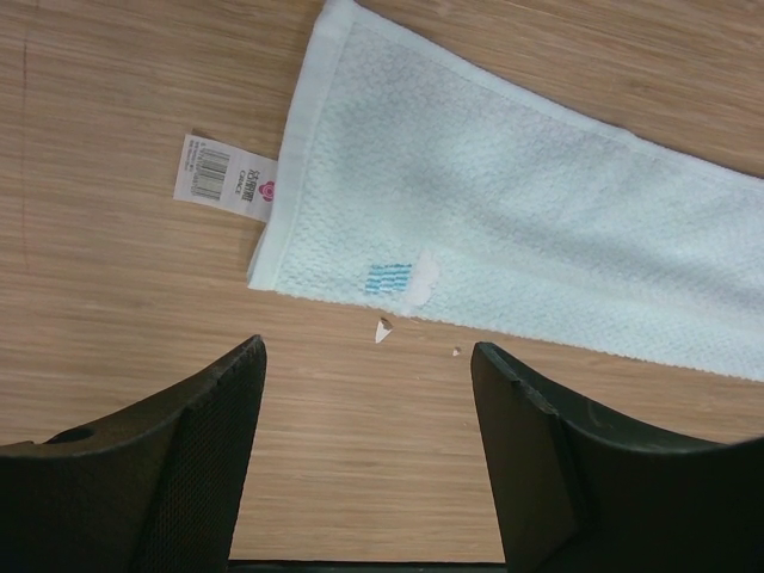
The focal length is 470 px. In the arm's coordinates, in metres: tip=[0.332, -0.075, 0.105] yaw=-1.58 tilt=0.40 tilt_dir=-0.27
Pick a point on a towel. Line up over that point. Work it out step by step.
Towel: at (447, 196)
Going straight down, the gripper lands at: (352, 238)
Gap right in the image ≈ 0.046 m
Gap up in the image ≈ 0.020 m
Image right, in the arm's axes = (cos(yaw), sin(yaw)) = (cos(-1.58), sin(-1.58)) = (-0.009, -1.000)
Image up, in the arm's axes = (-sin(yaw), cos(yaw)) = (1.000, -0.009)
Move = gap right × image right + gap up × image up = 0.046 × (-0.009, -1.000) + 0.020 × (1.000, -0.009) = (0.020, -0.046) m
Target = tip + move = (0.332, -0.075) + (0.020, -0.046) = (0.352, -0.121) m
Length of the move = √(0.020² + (-0.046)²) = 0.050 m
Lined up before moving (within 0.02 m)? 0.050 ≥ 0.02, so no
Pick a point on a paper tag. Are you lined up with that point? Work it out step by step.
Paper tag: at (221, 176)
Going straight down, the gripper lands at: (352, 238)
Gap right in the image ≈ -0.058 m
Gap up in the image ≈ 0.032 m
Image right, in the arm's axes = (cos(yaw), sin(yaw)) = (cos(-1.58), sin(-1.58)) = (-0.009, -1.000)
Image up, in the arm's axes = (-sin(yaw), cos(yaw)) = (1.000, -0.009)
Move = gap right × image right + gap up × image up = -0.058 × (-0.009, -1.000) + 0.032 × (1.000, -0.009) = (0.033, 0.058) m
Target = tip + move = (0.332, -0.075) + (0.033, 0.058) = (0.365, -0.017) m
Length of the move = √(0.033² + 0.058²) = 0.067 m
Lined up (within 0.02 m)? 0.067 ≥ 0.02, so no
